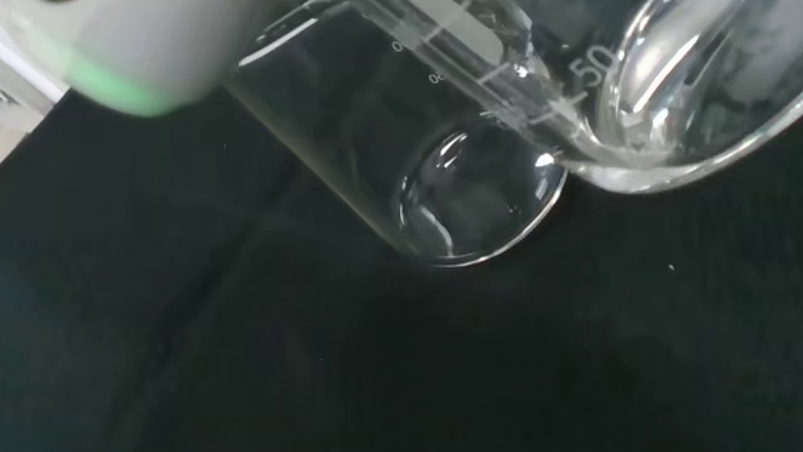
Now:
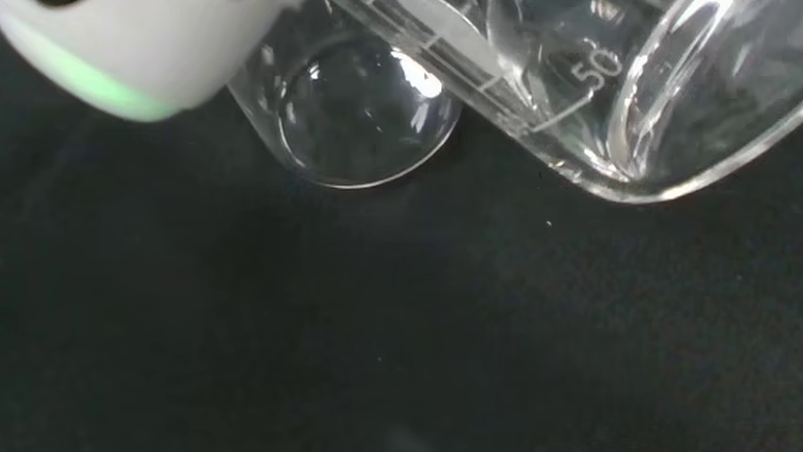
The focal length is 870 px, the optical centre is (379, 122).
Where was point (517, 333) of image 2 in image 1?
[643, 393]
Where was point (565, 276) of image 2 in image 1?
[691, 322]
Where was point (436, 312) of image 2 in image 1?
[556, 381]
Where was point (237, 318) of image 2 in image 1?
[366, 412]
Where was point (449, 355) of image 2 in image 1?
[571, 426]
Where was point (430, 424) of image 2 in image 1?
out of view
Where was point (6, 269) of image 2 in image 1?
[178, 393]
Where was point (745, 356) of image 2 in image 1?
out of view
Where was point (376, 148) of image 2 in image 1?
[489, 222]
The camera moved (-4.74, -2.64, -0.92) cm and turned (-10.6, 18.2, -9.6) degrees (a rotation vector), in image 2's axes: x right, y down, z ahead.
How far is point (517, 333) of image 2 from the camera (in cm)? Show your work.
In image 1: (643, 393)
Lens distortion: small
Without the rotation = (643, 393) rotated by (10.6, -18.2, 9.6) degrees = (323, 232)
Parallax in x = 323 − 517 = -194 px
Pixels from centre = 323 − 379 = -56 px
Depth = (focal length × move right − pixels from centre × move ahead) ÷ parallax = (870 × (-4.74) − (-56) × (-0.92)) ÷ (-194) = (-4123.8 − 51.52) ÷ (-194) = -4175.32 ÷ (-194) = 21.5 cm
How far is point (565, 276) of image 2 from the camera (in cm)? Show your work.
In image 1: (691, 322)
Lens distortion: small
Without the rotation = (691, 322) rotated by (10.6, -18.2, 9.6) degrees = (377, 174)
Parallax in x = 377 − 565 = -188 px
Pixels from centre = 377 − 379 = -2 px
Depth = (focal length × move right − pixels from centre × move ahead) ÷ parallax = (870 × (-4.74) − (-2) × (-0.92)) ÷ (-188) = (-4123.8 − 1.84) ÷ (-188) = -4125.64 ÷ (-188) = 21.9 cm
